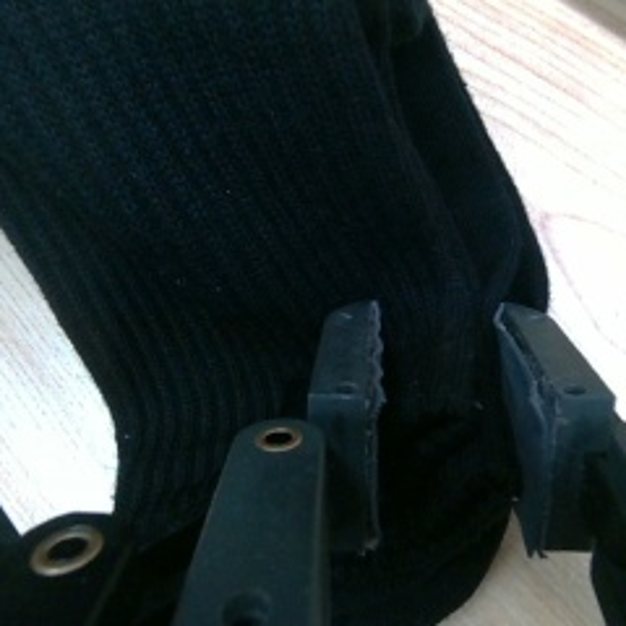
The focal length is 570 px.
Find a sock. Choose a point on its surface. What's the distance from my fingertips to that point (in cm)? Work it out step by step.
Where the fingertips would meet: pixel (429, 356), depth: about 11.2 cm
Sock: pixel (225, 157), depth: about 8.2 cm
Forward = object depth - fingertip depth = 8.2 - 11.2 = -3.0 cm
Right of the fingertips: about -3.2 cm
Down from the fingertips: about -3.1 cm
Total distance = sqrt(forward^2 + right^2 + down^2) = sqrt((-3.0)^2 + (-3.2)^2 + (-3.1)^2) = 5.4 cm
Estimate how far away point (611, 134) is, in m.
0.12
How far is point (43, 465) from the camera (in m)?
0.13
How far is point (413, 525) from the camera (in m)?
0.09
